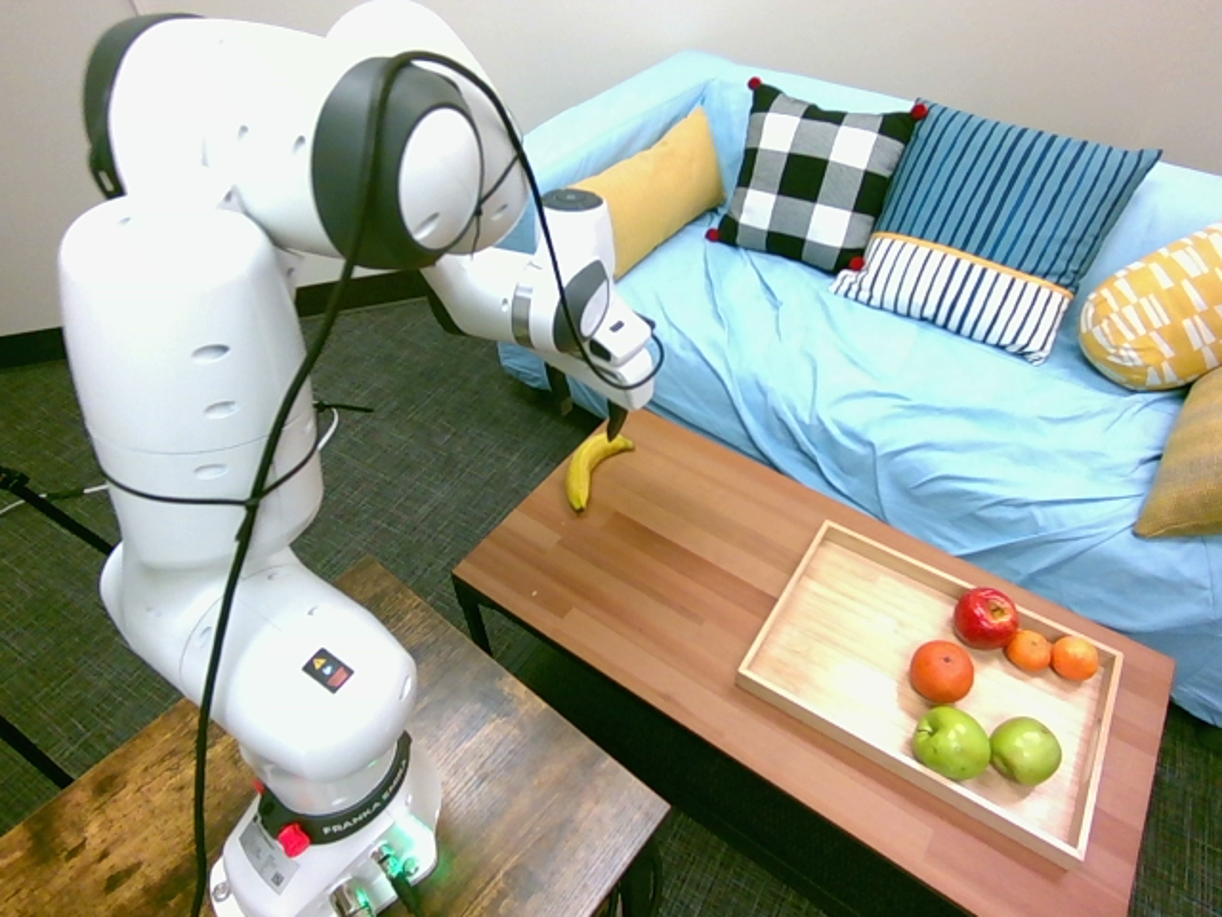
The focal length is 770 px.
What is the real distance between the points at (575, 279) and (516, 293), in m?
0.061
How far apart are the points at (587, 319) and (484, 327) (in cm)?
10.9
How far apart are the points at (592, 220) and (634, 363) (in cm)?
18.0
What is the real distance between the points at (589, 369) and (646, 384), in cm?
8.0
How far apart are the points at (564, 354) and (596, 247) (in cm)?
19.6
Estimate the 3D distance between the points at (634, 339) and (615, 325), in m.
0.027
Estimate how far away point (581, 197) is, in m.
0.800
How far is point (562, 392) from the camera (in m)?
1.054
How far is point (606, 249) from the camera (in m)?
0.827
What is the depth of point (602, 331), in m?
0.884
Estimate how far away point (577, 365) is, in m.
0.972
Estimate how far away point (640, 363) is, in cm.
90.7
